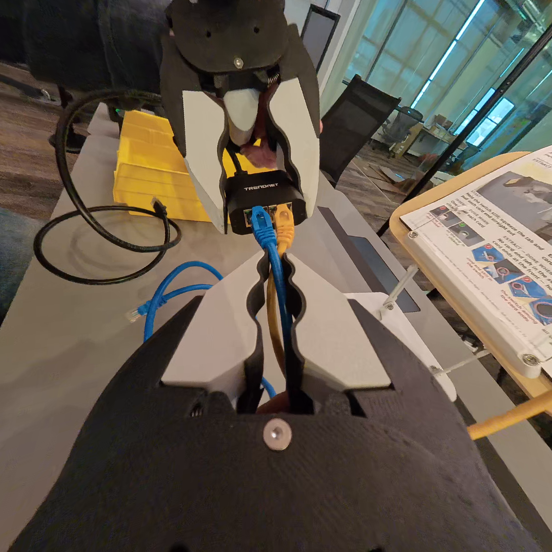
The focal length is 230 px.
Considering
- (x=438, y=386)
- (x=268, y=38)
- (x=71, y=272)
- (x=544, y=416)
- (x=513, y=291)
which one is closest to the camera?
(x=438, y=386)

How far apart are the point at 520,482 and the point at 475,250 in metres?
0.346

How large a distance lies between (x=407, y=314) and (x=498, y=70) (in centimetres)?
695.5

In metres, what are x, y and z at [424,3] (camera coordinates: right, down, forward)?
(2.564, -4.698, 3.999)

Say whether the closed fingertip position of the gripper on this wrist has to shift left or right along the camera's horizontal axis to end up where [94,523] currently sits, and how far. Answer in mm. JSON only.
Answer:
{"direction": "left", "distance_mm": 31}

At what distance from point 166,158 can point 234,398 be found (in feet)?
1.954

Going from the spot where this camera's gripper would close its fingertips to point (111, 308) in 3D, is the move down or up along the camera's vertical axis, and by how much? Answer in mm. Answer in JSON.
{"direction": "down", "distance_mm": 56}

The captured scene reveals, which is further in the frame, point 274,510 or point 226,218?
point 226,218

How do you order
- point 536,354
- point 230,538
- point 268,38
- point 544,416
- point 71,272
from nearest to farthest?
point 230,538 < point 268,38 < point 536,354 < point 71,272 < point 544,416

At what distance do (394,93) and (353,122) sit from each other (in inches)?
209.72

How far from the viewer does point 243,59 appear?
5.84 inches

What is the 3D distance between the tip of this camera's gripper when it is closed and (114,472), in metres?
0.124

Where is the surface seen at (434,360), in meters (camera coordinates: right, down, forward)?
(0.299, 0.160, 0.437)

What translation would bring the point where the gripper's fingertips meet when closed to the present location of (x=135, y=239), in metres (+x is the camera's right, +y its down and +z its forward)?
(-0.230, -0.046, 0.227)

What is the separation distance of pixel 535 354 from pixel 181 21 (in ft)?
1.332

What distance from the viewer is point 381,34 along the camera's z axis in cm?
418.8

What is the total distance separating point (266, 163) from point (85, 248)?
30.0cm

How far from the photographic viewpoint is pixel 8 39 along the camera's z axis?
0.222 metres

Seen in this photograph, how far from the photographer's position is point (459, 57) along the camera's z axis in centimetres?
466.8

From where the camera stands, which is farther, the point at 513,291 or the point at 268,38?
the point at 513,291

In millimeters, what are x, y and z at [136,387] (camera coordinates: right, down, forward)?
(-37, 30, 62)

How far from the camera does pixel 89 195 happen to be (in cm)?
40.7

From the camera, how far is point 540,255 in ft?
0.930

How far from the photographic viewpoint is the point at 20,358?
0.756 ft

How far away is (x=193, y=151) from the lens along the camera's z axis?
0.155 m

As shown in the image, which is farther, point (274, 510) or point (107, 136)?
point (107, 136)

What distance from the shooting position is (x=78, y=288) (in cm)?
29.5
